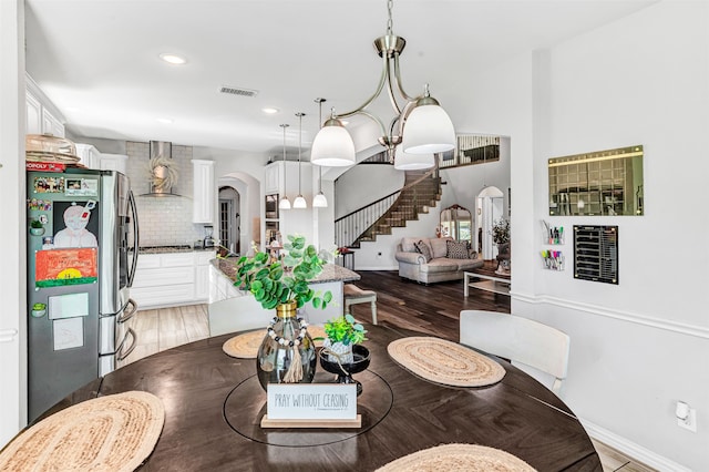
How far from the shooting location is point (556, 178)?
252 cm

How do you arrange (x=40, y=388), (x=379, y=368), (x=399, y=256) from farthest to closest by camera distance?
(x=399, y=256) > (x=40, y=388) > (x=379, y=368)

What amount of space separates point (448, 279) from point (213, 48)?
649 centimetres

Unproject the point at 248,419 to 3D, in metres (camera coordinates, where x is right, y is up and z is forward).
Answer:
(-0.32, -0.55, 1.11)

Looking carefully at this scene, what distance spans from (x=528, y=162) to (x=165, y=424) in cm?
253

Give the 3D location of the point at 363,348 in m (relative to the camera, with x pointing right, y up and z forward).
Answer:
(0.04, -0.42, 1.39)

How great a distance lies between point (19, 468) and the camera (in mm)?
872

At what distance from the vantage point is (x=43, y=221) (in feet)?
7.08

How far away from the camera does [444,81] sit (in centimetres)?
316

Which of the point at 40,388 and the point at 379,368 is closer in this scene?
the point at 379,368

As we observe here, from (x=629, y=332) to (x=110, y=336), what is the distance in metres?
3.22

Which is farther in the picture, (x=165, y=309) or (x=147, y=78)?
(x=165, y=309)

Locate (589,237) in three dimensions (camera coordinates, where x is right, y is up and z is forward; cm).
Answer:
(149, -1, 235)

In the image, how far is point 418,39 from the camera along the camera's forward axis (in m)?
2.41

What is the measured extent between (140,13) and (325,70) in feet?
4.26

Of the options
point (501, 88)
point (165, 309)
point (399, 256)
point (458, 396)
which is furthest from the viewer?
point (399, 256)

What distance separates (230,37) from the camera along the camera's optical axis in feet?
7.89

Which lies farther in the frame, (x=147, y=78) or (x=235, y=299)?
(x=147, y=78)

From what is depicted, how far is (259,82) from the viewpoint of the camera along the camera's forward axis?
3.24 meters

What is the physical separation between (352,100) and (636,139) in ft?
7.85

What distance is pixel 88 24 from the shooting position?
7.38 feet

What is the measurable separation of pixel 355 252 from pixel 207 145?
4.78 metres

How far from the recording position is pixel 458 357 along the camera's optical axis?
1.56 meters
